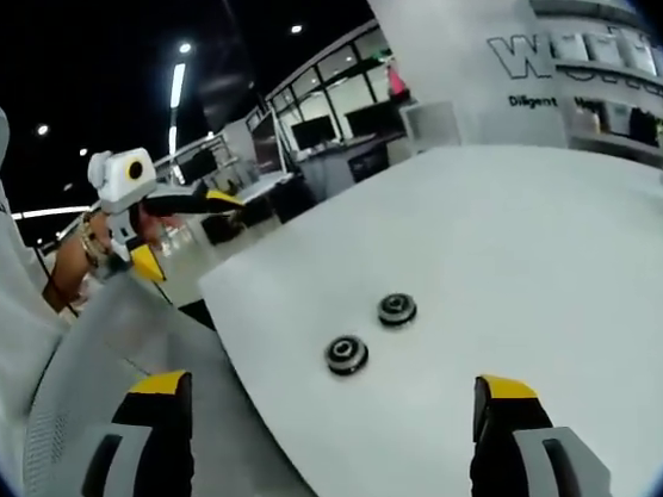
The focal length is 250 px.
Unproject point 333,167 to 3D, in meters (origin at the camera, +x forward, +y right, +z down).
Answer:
(2.380, 0.017, -0.794)

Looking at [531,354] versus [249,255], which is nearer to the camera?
[531,354]

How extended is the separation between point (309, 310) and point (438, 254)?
206 mm

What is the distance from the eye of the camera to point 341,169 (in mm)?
2324

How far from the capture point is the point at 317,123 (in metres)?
2.715

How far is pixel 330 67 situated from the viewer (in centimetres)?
326.7

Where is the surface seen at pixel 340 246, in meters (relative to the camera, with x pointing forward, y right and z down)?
(0.488, 0.017, -0.004)

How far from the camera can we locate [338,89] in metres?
3.477

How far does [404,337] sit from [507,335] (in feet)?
0.360

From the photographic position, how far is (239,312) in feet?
1.301

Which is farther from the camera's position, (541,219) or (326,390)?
(541,219)

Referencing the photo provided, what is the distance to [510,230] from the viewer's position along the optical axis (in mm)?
334

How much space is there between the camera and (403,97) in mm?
2160

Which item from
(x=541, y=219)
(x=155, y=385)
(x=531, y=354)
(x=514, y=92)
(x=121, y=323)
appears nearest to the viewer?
(x=155, y=385)

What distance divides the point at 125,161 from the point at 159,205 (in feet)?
0.247

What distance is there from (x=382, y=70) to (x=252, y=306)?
3.595m

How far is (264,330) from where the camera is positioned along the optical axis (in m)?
0.332
